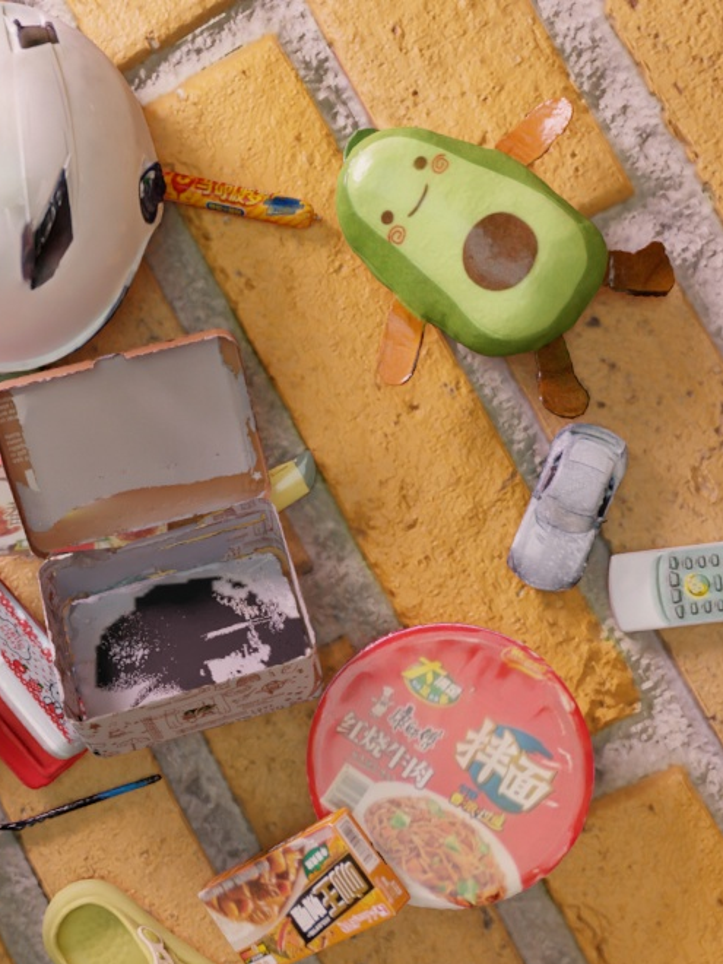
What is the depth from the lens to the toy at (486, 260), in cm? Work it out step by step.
Opposite edges: (348, 245), (663, 245)
Real size across the line of sight: about 21.6 cm
Size in pixels = 663 - 348 = 315 px
Focal length: about 1340 px
Distance = focal length * real size / size in pixels = 1340 * 21.6 / 315 = 91.9 cm
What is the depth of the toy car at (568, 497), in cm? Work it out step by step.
Opposite edges: (600, 426), (535, 589)
Real size across the line of sight: about 12.2 cm
Size in pixels = sqrt((600 - 535)^2 + (589 - 426)^2) = 175 px
Distance = focal length * real size / size in pixels = 1340 * 12.2 / 175 = 93.4 cm
